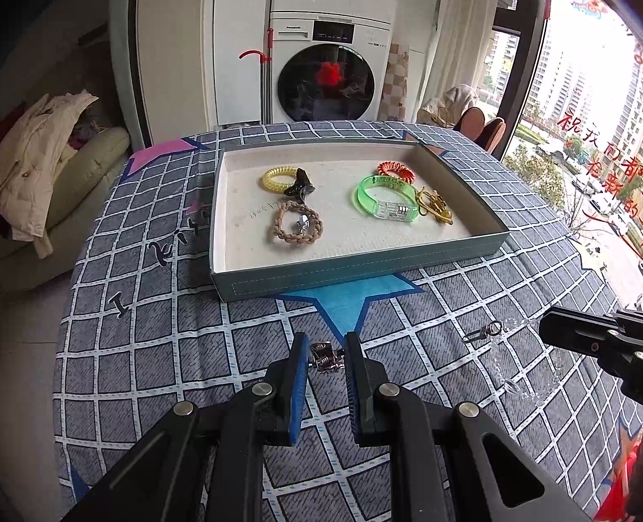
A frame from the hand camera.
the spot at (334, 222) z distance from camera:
25.3 centimeters
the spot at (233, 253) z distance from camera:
22.0 centimeters
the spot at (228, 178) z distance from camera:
30.2 centimeters
